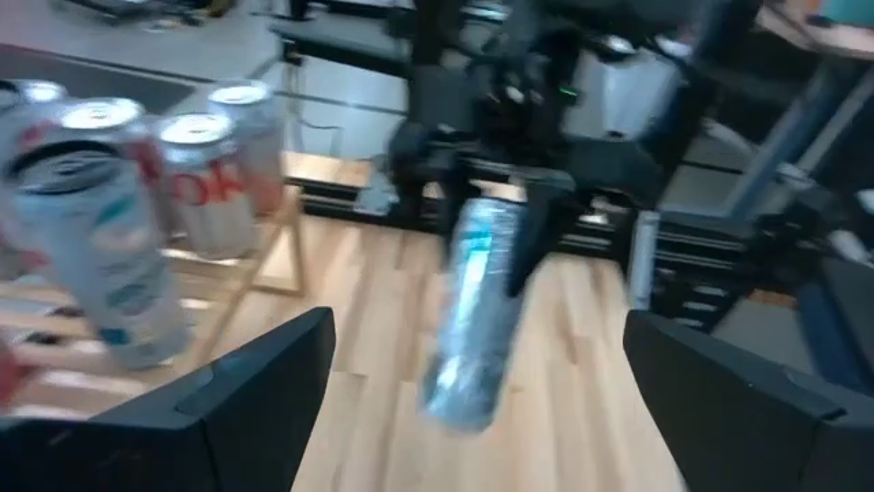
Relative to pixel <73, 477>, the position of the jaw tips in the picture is higher.
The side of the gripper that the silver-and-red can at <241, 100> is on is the left.
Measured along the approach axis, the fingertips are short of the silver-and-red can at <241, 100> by 12 in.
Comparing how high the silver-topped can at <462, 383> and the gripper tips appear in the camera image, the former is lower.
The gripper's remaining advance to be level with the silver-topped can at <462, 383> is 6 in.
